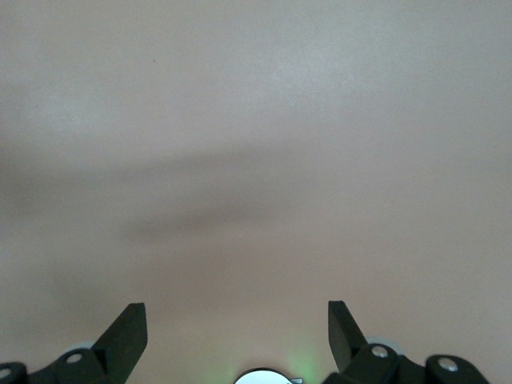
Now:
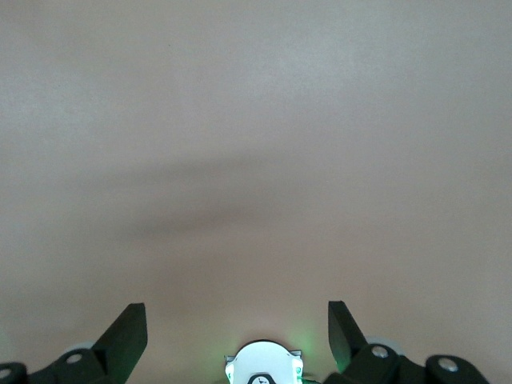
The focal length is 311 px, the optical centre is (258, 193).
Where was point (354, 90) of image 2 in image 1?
[353, 104]
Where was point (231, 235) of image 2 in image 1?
[225, 260]
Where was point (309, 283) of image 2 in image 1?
[309, 308]
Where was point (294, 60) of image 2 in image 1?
[288, 74]
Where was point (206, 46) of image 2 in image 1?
[192, 61]
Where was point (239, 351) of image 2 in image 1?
[238, 380]
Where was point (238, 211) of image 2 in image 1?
[232, 235]
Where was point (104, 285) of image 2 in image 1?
[92, 314]
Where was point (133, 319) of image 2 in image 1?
on the gripper
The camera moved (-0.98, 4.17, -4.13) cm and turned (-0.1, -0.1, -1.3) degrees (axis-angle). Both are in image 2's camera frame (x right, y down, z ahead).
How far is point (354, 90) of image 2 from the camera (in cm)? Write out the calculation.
In image 1: (353, 104)
Lens distortion: small
With the camera's turn undone = (353, 104) rotated by (0.1, 0.1, 1.3) degrees = (356, 106)
Parallax in y = 106 - 90 = 16 px
Pixels from centre = 106 - 193 = -87 px
Depth = (focal length * move down - pixels from centre * move ahead) / parallax = (311 * 4.17 - (-87) * (-4.13)) / 16 = (1296.87 - 359.31) / 16 = 937.56 / 16 = 58.6 cm
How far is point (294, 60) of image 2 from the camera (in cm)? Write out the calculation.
In image 1: (288, 74)
Lens distortion: small
With the camera's turn undone = (288, 74) rotated by (0.1, 0.1, 1.3) degrees = (291, 74)
Parallax in y = 74 - 60 = 14 px
Pixels from centre = 74 - 193 = -119 px
Depth = (focal length * move down - pixels from centre * move ahead) / parallax = (311 * 4.17 - (-119) * (-4.13)) / 14 = (1296.87 - 491.47) / 14 = 805.4 / 14 = 57.5 cm
